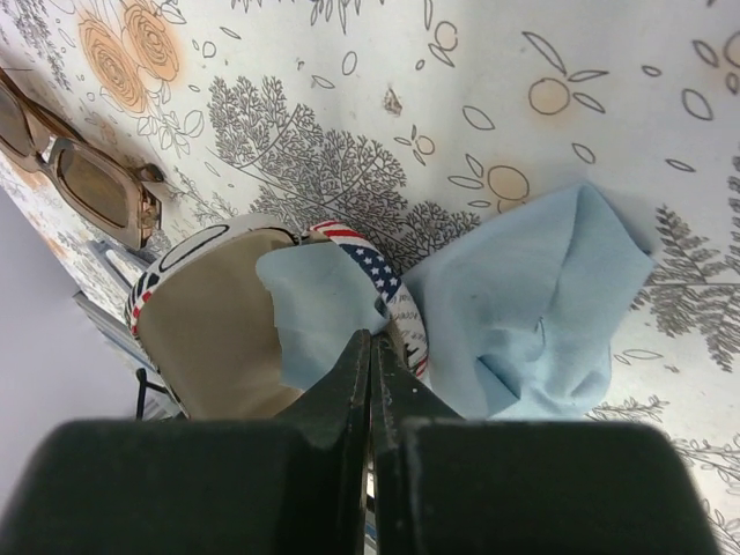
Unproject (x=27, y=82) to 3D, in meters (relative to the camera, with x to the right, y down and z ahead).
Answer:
(-0.200, -0.115, 0.258)

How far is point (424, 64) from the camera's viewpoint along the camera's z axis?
0.353 ft

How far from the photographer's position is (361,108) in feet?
0.417

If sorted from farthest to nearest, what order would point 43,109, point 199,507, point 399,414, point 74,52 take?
point 43,109 → point 74,52 → point 399,414 → point 199,507

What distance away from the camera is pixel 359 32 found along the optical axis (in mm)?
113

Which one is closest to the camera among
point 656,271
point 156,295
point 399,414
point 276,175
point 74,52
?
point 399,414

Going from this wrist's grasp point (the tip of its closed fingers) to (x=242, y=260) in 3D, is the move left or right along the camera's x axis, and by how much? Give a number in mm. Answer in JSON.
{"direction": "left", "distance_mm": 43}

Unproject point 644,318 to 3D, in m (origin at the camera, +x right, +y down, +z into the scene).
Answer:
(0.069, 0.009, 0.115)

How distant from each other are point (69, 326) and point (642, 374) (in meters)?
0.781

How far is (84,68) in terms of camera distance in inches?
8.18

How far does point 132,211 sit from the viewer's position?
228 millimetres

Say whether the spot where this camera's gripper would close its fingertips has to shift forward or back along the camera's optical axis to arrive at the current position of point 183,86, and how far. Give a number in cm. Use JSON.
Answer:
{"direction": "forward", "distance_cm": 2.1}

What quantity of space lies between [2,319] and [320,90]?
68.9 centimetres

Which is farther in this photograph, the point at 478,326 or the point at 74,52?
the point at 74,52

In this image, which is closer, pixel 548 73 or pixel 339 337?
pixel 548 73

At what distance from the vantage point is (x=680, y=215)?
95 millimetres

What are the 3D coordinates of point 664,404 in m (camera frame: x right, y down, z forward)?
(0.084, 0.035, 0.129)

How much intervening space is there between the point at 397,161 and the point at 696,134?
72 mm

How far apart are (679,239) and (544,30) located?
5.3 centimetres

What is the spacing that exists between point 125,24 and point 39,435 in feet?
0.612

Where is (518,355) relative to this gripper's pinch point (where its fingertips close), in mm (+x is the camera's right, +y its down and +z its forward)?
(50, 5, 3)

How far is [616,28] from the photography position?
3.19 inches

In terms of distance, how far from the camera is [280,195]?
0.179 metres

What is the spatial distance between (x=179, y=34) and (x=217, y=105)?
2.5cm

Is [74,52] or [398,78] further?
[74,52]

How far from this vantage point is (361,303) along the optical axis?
0.143 m

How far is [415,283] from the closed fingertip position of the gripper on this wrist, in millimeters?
24
